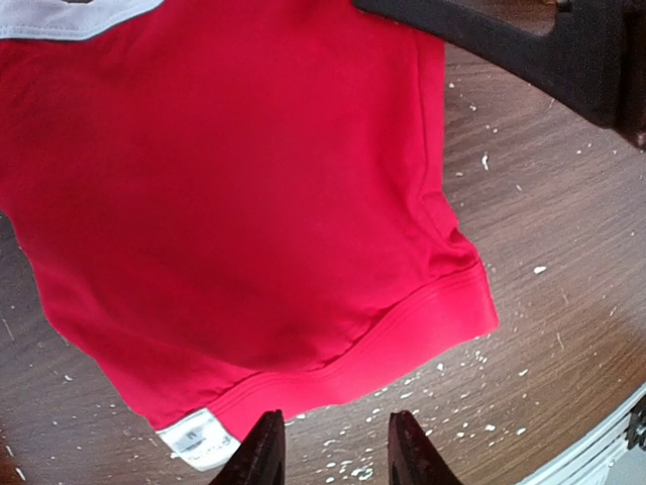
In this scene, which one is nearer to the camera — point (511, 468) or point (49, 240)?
point (49, 240)

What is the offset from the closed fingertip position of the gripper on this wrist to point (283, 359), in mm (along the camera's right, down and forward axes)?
(-22, -7, 46)

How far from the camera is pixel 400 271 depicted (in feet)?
0.469

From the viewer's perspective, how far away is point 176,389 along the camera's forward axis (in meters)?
0.130

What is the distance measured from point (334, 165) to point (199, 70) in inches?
2.53

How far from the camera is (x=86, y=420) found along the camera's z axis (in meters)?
0.135

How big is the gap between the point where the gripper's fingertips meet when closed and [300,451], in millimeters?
86

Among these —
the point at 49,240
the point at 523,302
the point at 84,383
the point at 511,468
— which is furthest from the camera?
the point at 511,468

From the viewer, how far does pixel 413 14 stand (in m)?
0.072

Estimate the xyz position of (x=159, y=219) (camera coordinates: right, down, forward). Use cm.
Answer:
(-6.7, -1.3, 12.0)

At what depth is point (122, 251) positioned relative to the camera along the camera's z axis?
11.8 centimetres

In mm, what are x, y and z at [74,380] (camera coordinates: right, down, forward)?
(-132, 65, 131)

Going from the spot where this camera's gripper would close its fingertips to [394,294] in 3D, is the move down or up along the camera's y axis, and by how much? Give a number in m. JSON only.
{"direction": "up", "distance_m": 0.034}

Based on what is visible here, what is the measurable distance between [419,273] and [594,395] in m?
0.208

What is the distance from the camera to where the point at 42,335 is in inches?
4.89

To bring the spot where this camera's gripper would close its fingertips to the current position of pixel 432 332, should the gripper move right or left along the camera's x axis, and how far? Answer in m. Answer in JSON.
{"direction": "right", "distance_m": 0.046}

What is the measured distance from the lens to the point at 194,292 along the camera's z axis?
0.422ft

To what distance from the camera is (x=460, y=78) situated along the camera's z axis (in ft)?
0.449

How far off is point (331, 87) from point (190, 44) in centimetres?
5.8

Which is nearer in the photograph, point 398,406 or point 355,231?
point 355,231

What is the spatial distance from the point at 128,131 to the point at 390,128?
0.102 meters

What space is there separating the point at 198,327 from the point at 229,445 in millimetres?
66

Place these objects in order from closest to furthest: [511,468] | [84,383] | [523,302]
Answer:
[84,383], [523,302], [511,468]

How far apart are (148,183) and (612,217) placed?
259 millimetres

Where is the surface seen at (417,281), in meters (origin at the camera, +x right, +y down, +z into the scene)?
(0.037, 0.013, 0.145)

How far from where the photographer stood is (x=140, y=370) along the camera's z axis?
125mm

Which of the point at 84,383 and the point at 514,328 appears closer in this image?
the point at 84,383
